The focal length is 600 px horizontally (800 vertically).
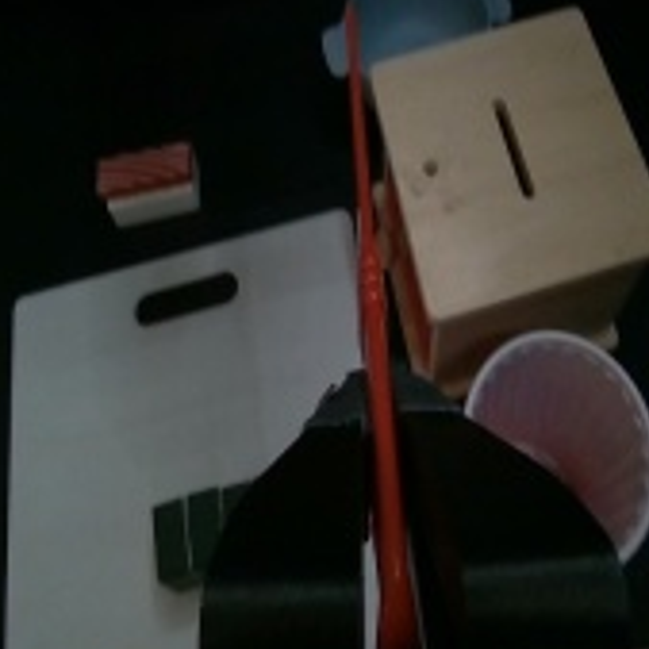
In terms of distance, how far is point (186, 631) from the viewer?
37.7 cm

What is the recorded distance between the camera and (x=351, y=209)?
0.485m

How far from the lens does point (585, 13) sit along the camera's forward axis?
0.546 m

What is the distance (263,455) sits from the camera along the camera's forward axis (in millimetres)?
416

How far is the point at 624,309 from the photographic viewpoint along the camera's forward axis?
1.414 ft
